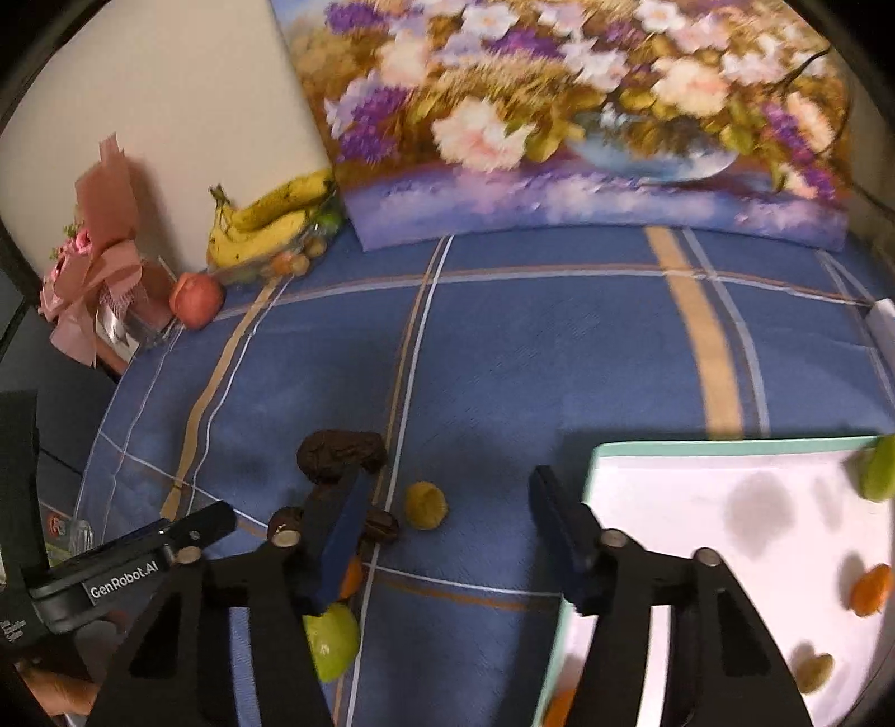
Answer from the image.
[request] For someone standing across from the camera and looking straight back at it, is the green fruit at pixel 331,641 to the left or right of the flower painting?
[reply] right
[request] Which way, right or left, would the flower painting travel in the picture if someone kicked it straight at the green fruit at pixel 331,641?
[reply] left
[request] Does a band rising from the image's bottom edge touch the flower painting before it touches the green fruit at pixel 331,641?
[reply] no
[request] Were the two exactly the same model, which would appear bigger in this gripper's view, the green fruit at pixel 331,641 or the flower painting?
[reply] the green fruit
